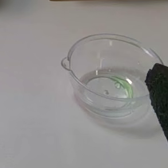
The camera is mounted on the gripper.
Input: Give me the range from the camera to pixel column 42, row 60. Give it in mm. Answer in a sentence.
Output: The camera sees pixel column 42, row 60 at a depth of 417 mm.
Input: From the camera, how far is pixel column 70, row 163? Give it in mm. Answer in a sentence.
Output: From the viewpoint of this photo, pixel column 70, row 163 is 332 mm away.
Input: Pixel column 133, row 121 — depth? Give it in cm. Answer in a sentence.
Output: The range from the camera to pixel column 133, row 121 is 37.9 cm.
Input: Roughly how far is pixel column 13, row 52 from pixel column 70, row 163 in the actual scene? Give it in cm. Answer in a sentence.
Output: distance from pixel column 13, row 52 to pixel column 70, row 163 is roughly 15.1 cm
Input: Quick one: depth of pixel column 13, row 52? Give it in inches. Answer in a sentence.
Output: In this image, the depth of pixel column 13, row 52 is roughly 16.4 in.
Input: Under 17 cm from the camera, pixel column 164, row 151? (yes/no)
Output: No
